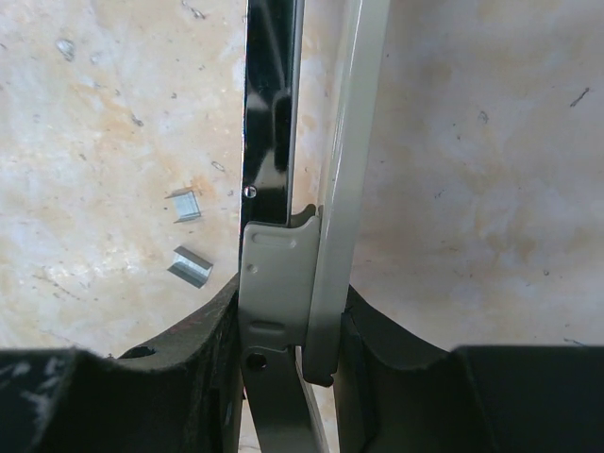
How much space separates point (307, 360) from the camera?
106 millimetres

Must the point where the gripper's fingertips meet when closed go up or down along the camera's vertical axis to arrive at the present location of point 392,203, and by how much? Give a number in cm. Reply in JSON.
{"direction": "up", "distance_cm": 3.1}

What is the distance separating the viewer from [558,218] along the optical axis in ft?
0.46

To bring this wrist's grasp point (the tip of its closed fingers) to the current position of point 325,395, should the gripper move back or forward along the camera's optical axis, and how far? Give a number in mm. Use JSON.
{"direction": "forward", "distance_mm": 49}

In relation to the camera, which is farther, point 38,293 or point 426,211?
point 38,293

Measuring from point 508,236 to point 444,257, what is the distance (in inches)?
1.00

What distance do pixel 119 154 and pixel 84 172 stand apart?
0.079ft

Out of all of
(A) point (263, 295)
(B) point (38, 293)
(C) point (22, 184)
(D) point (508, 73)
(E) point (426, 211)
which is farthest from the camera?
(B) point (38, 293)

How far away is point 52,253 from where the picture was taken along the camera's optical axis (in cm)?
20.7

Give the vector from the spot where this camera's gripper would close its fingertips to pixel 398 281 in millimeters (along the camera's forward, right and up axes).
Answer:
(16, 47, -3)

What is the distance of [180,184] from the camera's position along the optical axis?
17.3 cm

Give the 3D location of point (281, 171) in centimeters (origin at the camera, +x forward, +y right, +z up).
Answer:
(10.2, -0.6, 1.6)

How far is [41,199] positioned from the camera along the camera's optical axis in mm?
195

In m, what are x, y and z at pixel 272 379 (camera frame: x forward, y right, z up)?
(0.111, -0.009, -0.045)

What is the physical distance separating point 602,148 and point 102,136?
20.6 centimetres

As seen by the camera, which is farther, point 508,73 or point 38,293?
point 38,293

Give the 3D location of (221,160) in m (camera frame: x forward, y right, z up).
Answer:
(0.164, -0.036, 0.030)

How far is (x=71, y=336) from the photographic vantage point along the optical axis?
227mm

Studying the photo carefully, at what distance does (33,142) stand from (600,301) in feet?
0.88

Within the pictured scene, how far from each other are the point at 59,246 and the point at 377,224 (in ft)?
0.57

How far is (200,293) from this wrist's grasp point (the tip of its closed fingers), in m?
0.07

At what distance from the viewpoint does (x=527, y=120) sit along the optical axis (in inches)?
5.17

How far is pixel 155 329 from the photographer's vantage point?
0.21 meters

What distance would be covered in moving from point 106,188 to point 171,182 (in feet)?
0.12

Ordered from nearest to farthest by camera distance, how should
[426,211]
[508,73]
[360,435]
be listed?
[360,435] < [508,73] < [426,211]

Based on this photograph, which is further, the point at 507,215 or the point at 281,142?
the point at 507,215

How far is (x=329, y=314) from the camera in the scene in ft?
0.33
